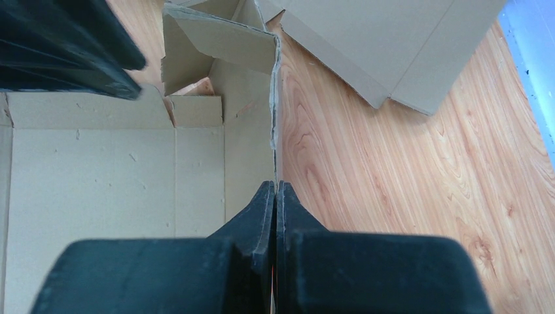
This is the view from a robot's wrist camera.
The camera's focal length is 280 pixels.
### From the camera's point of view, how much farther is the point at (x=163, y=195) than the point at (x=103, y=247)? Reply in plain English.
From the viewpoint, the point at (x=163, y=195) is farther than the point at (x=103, y=247) by approximately 30.3 centimeters.

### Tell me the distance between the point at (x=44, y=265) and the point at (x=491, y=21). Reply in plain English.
The Euclidean distance from the point at (x=44, y=265) to the point at (x=491, y=21) measures 63.9 centimeters.

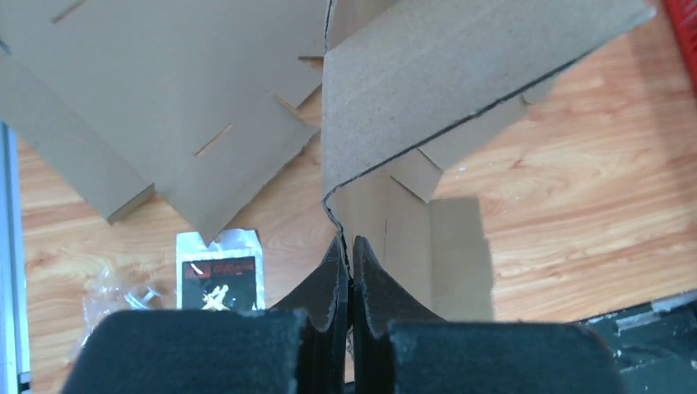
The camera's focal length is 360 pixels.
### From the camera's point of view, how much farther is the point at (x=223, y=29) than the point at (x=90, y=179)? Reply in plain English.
From the viewpoint, the point at (x=223, y=29) is farther than the point at (x=90, y=179) by approximately 6.4 centimeters.

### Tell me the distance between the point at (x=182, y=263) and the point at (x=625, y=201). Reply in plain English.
The Euclidean distance from the point at (x=182, y=263) to the point at (x=625, y=201) measures 55.6 centimeters.

